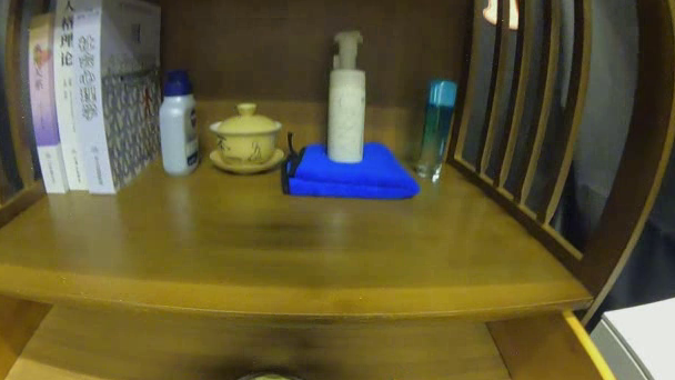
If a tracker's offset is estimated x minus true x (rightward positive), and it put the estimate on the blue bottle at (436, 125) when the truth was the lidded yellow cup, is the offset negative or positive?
positive
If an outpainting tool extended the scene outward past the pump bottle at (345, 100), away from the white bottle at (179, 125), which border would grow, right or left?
right
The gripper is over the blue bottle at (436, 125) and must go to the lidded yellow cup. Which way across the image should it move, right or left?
left
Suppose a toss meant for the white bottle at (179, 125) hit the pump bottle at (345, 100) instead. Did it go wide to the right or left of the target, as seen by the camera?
right
